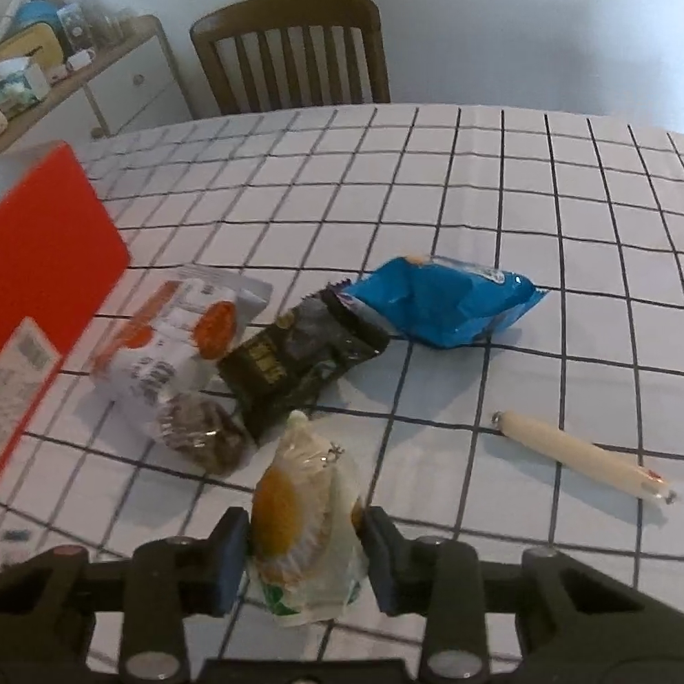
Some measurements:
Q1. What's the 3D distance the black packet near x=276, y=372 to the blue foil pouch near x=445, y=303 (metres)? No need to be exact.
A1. 0.08 m

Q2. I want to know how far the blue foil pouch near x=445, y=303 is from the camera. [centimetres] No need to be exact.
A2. 21 cm

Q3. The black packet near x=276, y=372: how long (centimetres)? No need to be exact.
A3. 7 cm

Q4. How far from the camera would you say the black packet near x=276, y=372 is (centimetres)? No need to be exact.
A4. 22 cm

